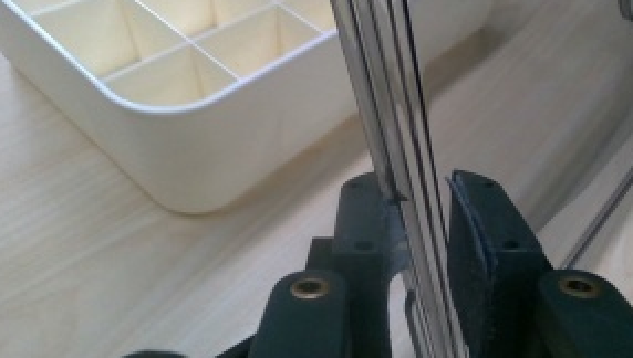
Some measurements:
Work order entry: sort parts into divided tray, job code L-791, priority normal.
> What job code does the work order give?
L-791
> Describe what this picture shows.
A dark gripper is closing around some thin, shiny metal pieces above a light wood-patterned surface, with a cream-coloured divided tray behind them.
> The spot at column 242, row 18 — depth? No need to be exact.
The image puts the spot at column 242, row 18 at a depth of 26 centimeters.
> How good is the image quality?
The picture is a bit soft and grainy, but the main objects are still easy to make out.
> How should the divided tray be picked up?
Hold it by its outer walls and keep it level so that anything in its compartments stays put.
